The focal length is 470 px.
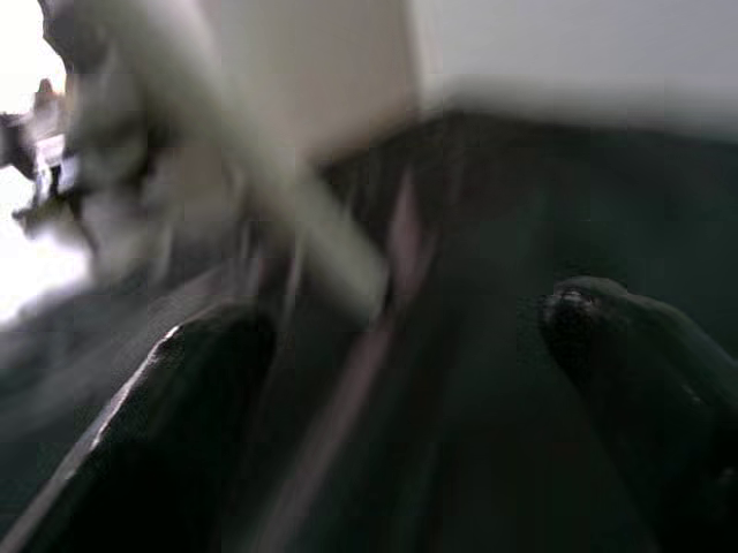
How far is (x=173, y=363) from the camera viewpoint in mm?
71

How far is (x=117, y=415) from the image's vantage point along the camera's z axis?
6.6 cm

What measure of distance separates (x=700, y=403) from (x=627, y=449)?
0.057 feet

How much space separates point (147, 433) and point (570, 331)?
0.248 ft

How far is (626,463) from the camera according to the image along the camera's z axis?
7.6cm

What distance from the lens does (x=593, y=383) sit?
85 millimetres

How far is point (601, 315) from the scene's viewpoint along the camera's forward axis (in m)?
0.082

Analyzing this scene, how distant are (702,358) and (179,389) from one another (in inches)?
2.93

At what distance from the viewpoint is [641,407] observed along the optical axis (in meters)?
0.075

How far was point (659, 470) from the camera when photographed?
0.231 ft

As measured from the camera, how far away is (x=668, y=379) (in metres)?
0.067

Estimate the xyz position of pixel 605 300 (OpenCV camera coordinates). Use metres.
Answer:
(0.043, 0.005, 0.083)

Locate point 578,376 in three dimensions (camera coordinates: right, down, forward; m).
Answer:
(0.041, 0.021, 0.091)

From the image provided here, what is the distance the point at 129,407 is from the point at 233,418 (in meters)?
0.018

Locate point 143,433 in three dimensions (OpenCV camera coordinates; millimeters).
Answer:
(-29, 21, 60)

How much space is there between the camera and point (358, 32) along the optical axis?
0.820m

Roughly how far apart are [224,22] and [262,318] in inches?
33.81
